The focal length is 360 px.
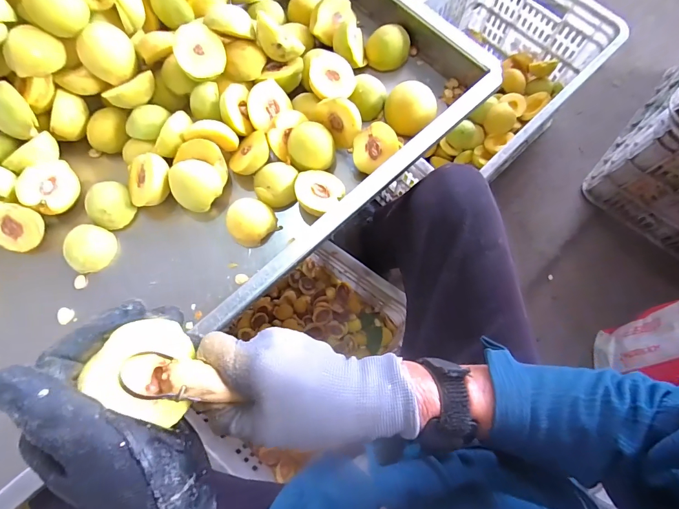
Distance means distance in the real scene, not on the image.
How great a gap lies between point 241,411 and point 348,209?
0.835ft

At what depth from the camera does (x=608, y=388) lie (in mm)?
236

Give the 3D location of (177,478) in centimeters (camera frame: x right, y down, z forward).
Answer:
(-9.0, 12.5, 20.0)

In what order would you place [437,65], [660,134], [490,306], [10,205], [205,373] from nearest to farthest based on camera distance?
1. [205,373]
2. [490,306]
3. [10,205]
4. [437,65]
5. [660,134]

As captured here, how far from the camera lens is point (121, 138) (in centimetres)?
49.0

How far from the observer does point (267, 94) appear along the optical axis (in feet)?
1.53

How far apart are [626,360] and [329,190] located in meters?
0.68

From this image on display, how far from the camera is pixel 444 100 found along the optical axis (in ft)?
1.66

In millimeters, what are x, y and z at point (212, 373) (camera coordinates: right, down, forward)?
(-80, 75, 226)

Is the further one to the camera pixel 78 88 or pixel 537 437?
pixel 78 88

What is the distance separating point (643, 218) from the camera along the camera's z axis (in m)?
0.86

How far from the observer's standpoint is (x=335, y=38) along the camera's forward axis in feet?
1.65

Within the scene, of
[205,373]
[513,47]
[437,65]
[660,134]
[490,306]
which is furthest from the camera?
[513,47]

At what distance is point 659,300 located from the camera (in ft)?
2.65

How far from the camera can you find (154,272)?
17.89 inches

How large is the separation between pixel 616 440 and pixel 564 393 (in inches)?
1.40

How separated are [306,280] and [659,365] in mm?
634

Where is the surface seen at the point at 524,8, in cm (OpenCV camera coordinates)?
(42.5, -56.7, 82.6)

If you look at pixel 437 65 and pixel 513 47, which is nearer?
pixel 437 65

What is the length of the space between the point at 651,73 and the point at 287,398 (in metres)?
1.41

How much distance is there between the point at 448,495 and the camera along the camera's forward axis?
0.28 m

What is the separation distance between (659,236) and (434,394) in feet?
3.09
